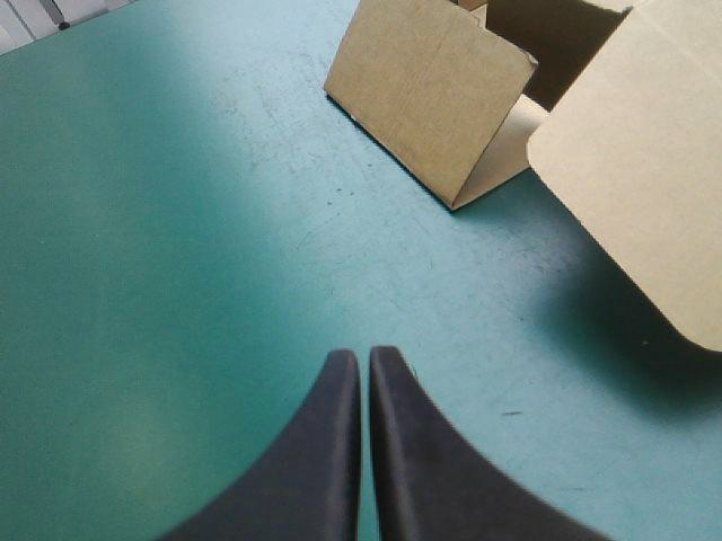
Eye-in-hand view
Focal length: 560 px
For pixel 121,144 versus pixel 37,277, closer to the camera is pixel 37,277.
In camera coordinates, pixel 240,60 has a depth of 53.4 centimeters.
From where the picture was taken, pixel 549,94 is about 36.4 centimeters away.
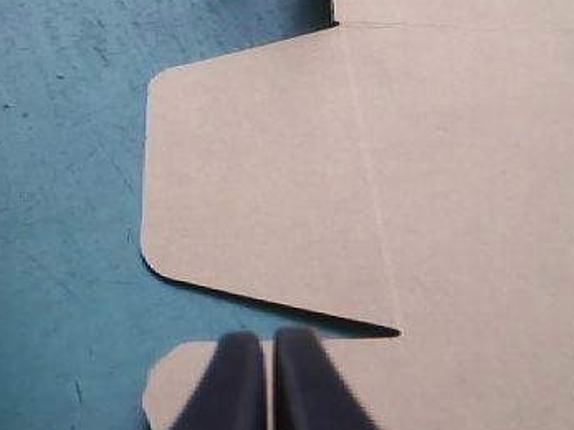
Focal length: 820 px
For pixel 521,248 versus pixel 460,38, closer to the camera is pixel 521,248.
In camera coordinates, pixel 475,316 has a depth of 32.3 centimeters.
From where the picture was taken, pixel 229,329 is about 31.0 centimeters away.
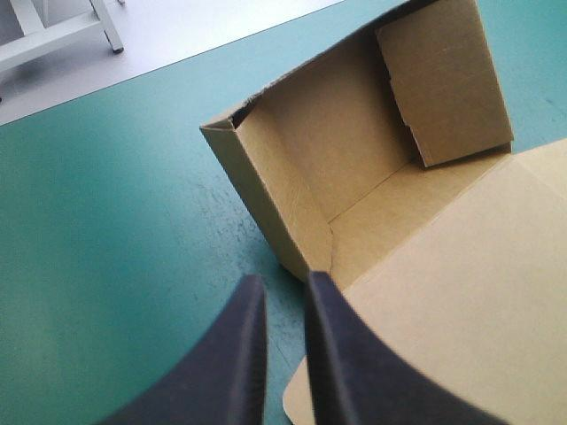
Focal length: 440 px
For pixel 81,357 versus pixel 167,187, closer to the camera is pixel 81,357.
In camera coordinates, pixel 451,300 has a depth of 41.8 centimeters.
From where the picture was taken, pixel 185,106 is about 66.3 centimeters away.
